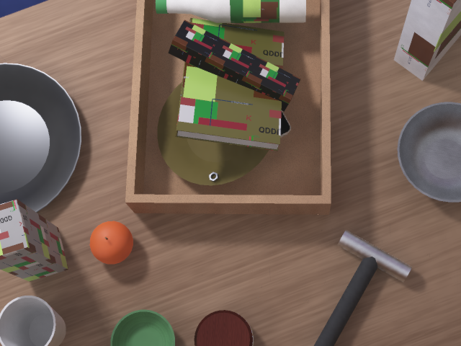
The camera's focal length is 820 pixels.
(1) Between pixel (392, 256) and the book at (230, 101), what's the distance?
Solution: Best guess: 0.33 m.
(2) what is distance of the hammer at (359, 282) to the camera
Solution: About 1.20 m.
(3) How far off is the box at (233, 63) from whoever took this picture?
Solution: It's about 1.21 m away.
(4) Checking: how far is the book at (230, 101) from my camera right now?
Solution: The book at (230, 101) sits about 1.21 m away.
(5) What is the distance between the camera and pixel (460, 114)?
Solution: 1.25 m from the camera.
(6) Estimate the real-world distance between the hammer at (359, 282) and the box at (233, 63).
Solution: Just about 0.37 m.
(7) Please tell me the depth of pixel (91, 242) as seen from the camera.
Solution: 1.22 m or so.
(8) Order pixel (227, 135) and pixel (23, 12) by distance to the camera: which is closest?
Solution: The closer one is pixel (227, 135).
